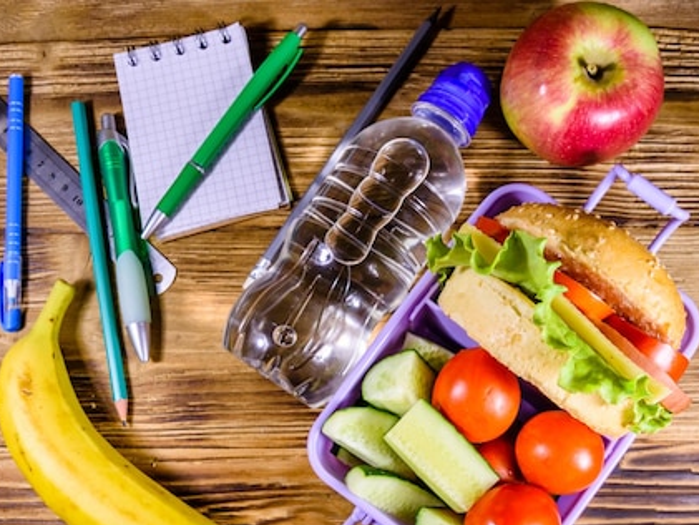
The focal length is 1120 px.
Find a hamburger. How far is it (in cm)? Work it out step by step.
Location: (571, 313)
Edge pixels: (459, 230), (688, 402)
Size in the image = sqrt((688 - 459)^2 + (402 - 230)^2) = 286 px
Actual size ≈ 13.2 cm
Depth = focal length * actual size / size in the image = 1120 * 13.2 / 286 = 51.7 cm
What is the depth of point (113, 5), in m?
0.618
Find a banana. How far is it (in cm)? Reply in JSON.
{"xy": [131, 495], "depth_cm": 56.3}
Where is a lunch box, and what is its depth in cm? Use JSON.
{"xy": [454, 338], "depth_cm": 58.6}
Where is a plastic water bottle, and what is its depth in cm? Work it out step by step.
Location: (359, 243)
Edge pixels: (266, 376), (479, 70)
Size in the image = sqrt((479 - 266)^2 + (376 - 70)^2) = 373 px
Actual size ≈ 20.1 cm
Depth = focal length * actual size / size in the image = 1120 * 20.1 / 373 = 60.4 cm
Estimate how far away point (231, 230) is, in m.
0.609
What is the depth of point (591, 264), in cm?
51.2
